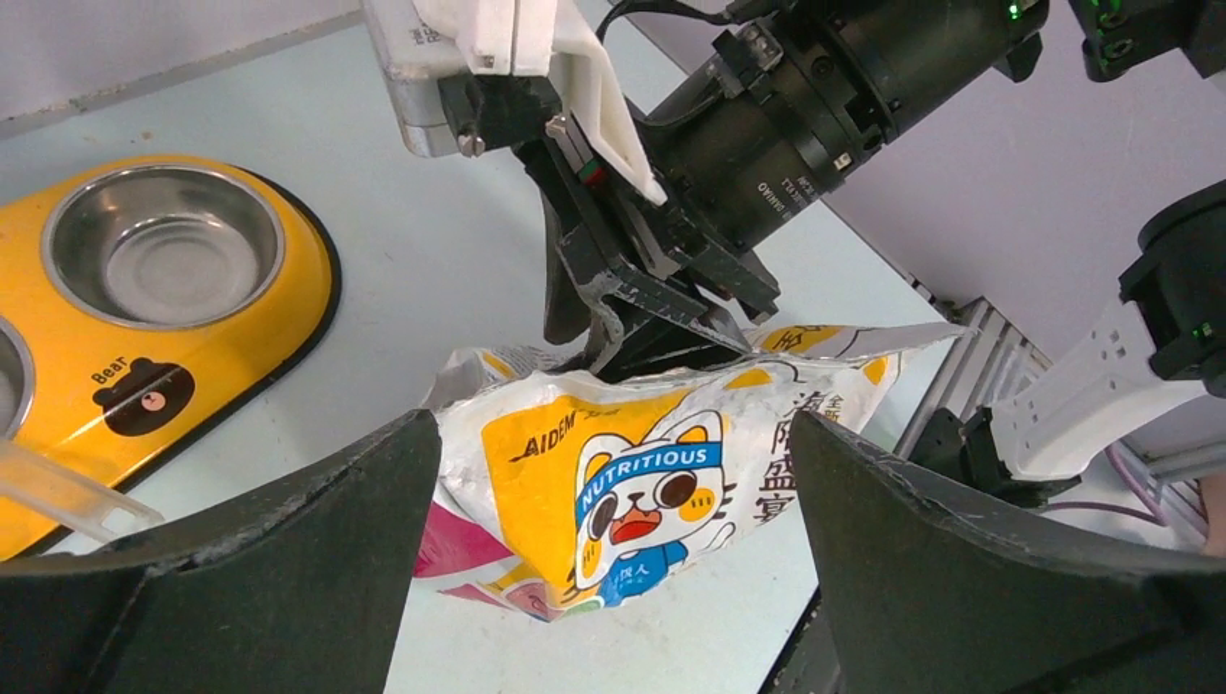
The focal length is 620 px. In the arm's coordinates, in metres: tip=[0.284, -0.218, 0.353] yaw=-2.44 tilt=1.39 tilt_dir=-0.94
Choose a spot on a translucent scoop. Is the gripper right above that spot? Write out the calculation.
Translucent scoop: pixel (39, 483)
Going straight down, the gripper lands at: (499, 538)
Gap right in the image ≈ -0.224 m
Gap up in the image ≈ 0.040 m
Image right, in the arm's axes = (cos(yaw), sin(yaw)) = (cos(-2.44), sin(-2.44)) = (-0.764, -0.645)
Image up, in the arm's axes = (-sin(yaw), cos(yaw)) = (0.645, -0.764)
Move = gap right · image right + gap up · image up = -0.224 · (-0.764, -0.645) + 0.040 · (0.645, -0.764) = (0.197, 0.114) m
Goal = tip + move = (0.284, -0.218) + (0.197, 0.114) = (0.481, -0.104) m
Length of the move = √(0.197² + 0.114²) = 0.228 m
Lined up (within 0.02 m)? 0.228 ≥ 0.02, so no
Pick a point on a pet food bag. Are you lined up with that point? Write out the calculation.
Pet food bag: pixel (606, 480)
Going straight down, the gripper lands at: (499, 538)
Gap right in the image ≈ 0.052 m
Gap up in the image ≈ 0.034 m
Image right, in the arm's axes = (cos(yaw), sin(yaw)) = (cos(-2.44), sin(-2.44)) = (-0.764, -0.645)
Image up, in the arm's axes = (-sin(yaw), cos(yaw)) = (0.645, -0.764)
Move = gap right · image right + gap up · image up = 0.052 · (-0.764, -0.645) + 0.034 · (0.645, -0.764) = (-0.018, -0.060) m
Goal = tip + move = (0.284, -0.218) + (-0.018, -0.060) = (0.266, -0.278) m
Length of the move = √((-0.018)² + (-0.060)²) = 0.063 m
Lined up (within 0.02 m)? 0.063 ≥ 0.02, so no
